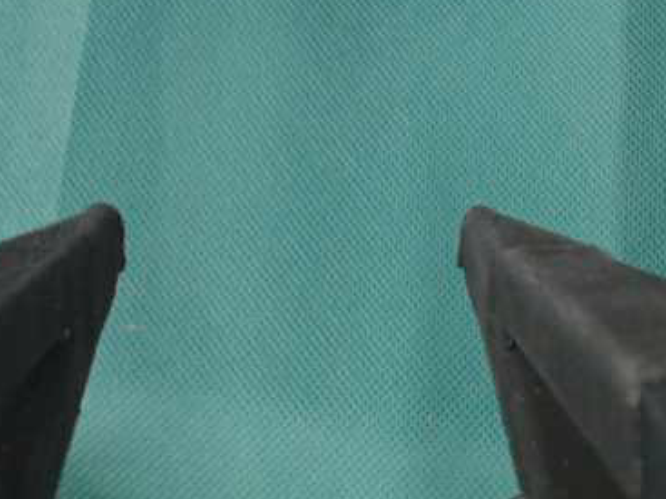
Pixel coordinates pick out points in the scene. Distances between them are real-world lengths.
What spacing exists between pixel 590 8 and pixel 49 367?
169 mm

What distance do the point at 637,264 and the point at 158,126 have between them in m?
0.10

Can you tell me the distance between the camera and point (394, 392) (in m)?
0.24

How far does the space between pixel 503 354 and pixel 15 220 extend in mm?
139

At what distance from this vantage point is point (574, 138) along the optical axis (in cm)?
25.4

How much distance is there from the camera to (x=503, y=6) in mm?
258

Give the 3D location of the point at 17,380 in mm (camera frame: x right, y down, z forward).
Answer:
(-31, 13, 115)

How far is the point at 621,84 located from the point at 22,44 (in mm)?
130

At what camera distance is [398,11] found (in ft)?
0.84

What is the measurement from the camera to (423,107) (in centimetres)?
25.3

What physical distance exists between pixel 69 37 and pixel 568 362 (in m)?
0.17

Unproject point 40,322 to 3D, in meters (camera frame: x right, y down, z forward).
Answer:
(-0.030, 0.007, 0.121)

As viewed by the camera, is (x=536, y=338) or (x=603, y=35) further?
(x=603, y=35)

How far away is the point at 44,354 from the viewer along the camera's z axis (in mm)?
125

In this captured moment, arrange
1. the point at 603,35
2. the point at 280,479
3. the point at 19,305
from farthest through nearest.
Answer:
the point at 603,35
the point at 280,479
the point at 19,305

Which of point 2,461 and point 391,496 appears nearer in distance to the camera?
point 2,461

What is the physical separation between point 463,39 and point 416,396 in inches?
3.08

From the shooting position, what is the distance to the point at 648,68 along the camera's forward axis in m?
0.26

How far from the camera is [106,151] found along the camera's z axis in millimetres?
248

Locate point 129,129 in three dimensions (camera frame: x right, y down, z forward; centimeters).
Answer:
(-4.3, -2.5, 24.9)

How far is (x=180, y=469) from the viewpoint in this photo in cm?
23.7

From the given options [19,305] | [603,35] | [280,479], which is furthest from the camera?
[603,35]
